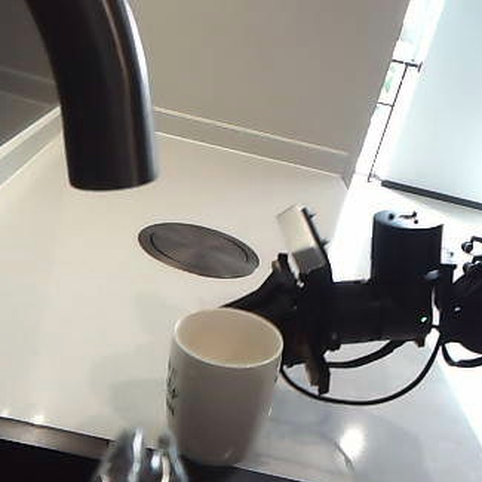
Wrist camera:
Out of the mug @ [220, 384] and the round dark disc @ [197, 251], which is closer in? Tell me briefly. The mug.
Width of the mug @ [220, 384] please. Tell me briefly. Around 0.081 m, I'd say.
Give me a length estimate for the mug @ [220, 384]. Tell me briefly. 0.120 m end to end.
